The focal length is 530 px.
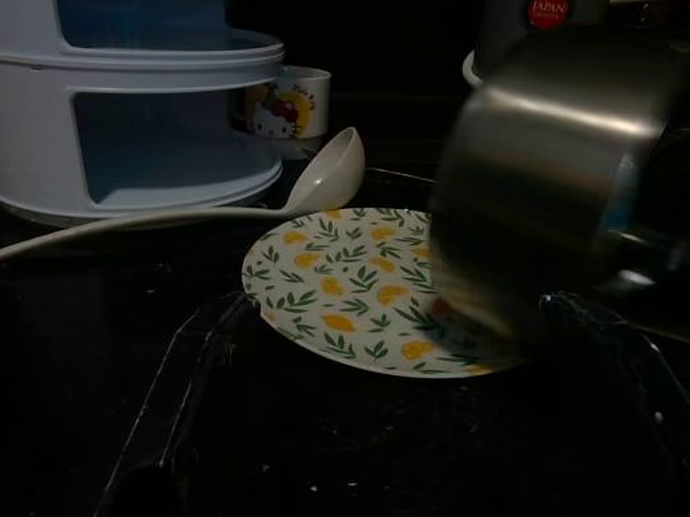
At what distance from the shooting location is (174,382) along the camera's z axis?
74 mm

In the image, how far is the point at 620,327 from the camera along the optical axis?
0.084 m

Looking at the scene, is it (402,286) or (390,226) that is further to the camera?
(390,226)

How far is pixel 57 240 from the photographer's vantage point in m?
0.332

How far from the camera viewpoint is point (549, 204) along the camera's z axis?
176mm

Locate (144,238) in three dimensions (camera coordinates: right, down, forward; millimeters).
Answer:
(-135, -14, 362)

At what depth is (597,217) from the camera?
16.5cm

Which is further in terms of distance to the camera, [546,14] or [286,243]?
[546,14]

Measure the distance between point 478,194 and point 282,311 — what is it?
13.4 centimetres

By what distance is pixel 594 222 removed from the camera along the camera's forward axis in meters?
0.166

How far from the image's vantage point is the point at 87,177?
353mm

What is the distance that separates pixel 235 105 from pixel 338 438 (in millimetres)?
404

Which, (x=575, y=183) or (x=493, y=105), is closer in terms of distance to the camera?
(x=575, y=183)

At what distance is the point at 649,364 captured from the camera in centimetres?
7.6

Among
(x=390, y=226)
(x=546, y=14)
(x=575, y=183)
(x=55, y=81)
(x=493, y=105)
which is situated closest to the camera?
(x=575, y=183)

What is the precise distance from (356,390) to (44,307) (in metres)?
0.178

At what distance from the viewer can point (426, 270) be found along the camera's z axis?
0.343 meters

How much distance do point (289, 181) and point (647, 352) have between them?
0.413 meters

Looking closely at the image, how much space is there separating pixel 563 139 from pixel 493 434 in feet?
0.417

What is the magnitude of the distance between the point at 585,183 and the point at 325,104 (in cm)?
39.3

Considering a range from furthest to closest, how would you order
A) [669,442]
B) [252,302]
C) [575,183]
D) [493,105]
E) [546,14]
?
[546,14]
[493,105]
[575,183]
[252,302]
[669,442]

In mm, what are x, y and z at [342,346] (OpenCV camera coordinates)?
(-1, 43, 264)

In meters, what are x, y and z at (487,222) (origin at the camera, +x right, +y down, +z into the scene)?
(0.054, -0.013, 0.196)
